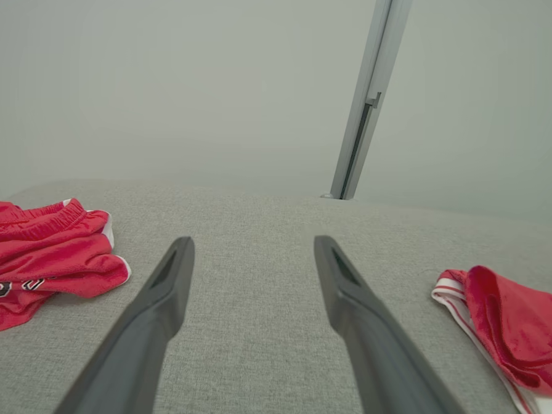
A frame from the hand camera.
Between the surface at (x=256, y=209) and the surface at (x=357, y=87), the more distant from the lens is the surface at (x=357, y=87).
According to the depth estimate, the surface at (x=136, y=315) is 0.069m from the camera.
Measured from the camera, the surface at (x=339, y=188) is 0.833m away.
